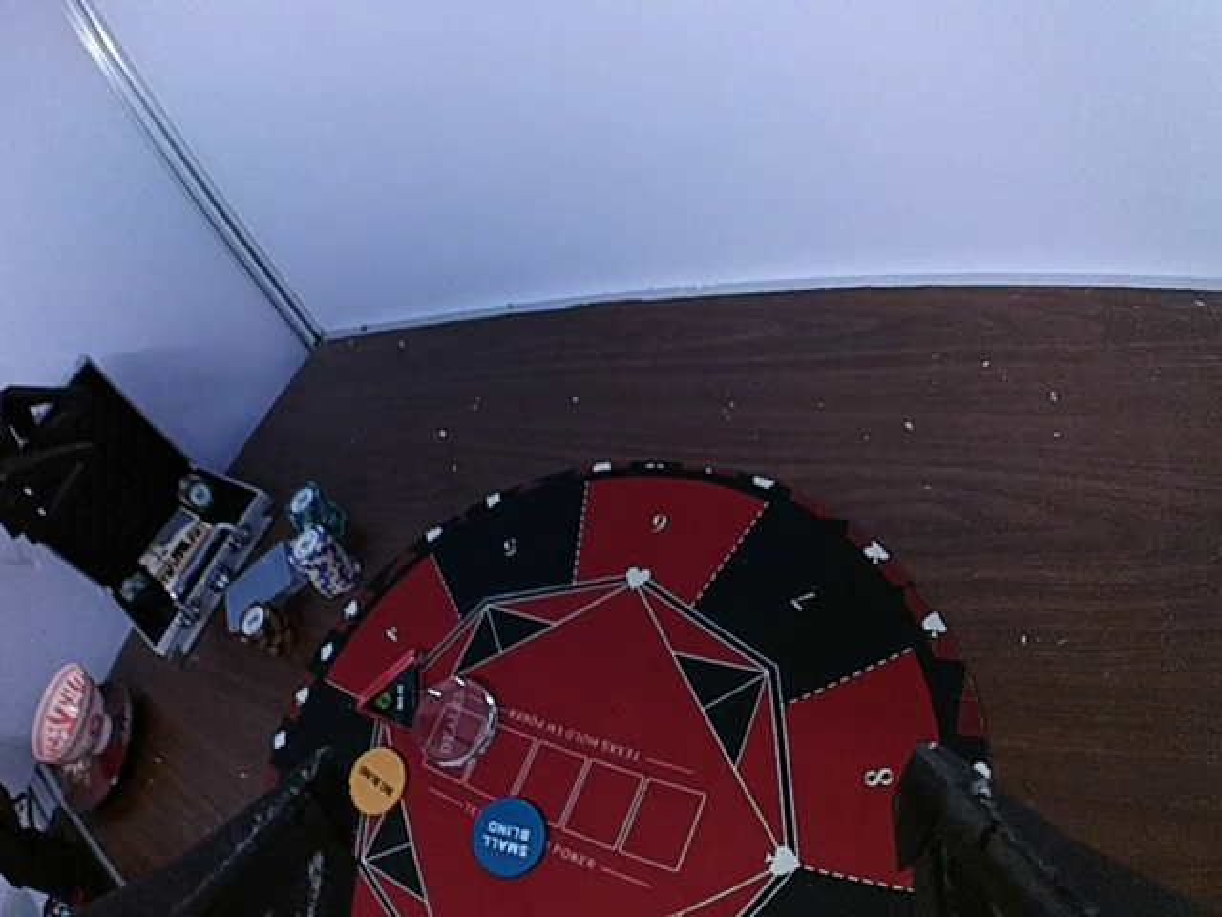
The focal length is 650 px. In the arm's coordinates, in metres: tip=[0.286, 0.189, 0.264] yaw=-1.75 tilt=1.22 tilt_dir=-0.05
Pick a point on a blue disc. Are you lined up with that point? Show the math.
Blue disc: pixel (510, 831)
Spot straight below the gripper: (807, 899)
Offset right in the image: about -0.163 m
Offset up in the image: about 0.052 m
Image right, in the arm's axes = (cos(yaw), sin(yaw)) = (cos(-1.75), sin(-1.75)) = (-0.178, -0.984)
Image up, in the arm's axes = (-sin(yaw), cos(yaw)) = (0.984, -0.178)
Move = offset right * image right + offset up * image up = -0.163 * (-0.178, -0.984) + 0.052 * (0.984, -0.178) = (0.080, 0.151) m
Goal = tip + move = (0.286, 0.189) + (0.080, 0.151) = (0.366, 0.340) m
Distance to move = sqrt(0.080^2 + 0.151^2) = 0.171 m
Lined up (within 0.02 m)? 0.171 >= 0.02, so no
